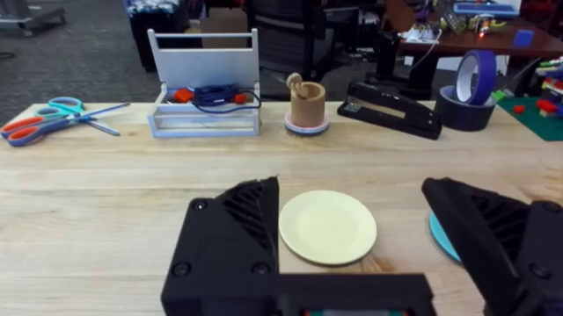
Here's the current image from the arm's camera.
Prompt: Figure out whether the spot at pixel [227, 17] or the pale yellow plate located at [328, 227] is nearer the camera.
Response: The pale yellow plate located at [328, 227].

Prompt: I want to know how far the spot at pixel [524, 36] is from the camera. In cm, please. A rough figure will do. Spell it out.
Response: One hundred twenty-eight centimetres.

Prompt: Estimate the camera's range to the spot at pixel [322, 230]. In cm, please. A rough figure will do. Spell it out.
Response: Thirty-eight centimetres.

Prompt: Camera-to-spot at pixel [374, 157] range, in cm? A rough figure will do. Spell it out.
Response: Fifty centimetres.

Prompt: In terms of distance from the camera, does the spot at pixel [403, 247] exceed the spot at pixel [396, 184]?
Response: No.

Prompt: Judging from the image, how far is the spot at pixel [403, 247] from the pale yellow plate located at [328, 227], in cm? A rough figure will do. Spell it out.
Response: Nine centimetres.

